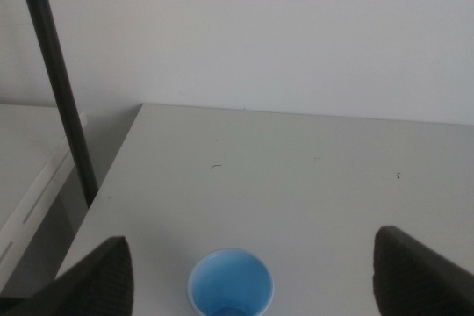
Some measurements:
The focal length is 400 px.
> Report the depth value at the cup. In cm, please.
Estimated at 37.0 cm.
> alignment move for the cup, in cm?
Jog 1.8 cm left and 17.3 cm down.
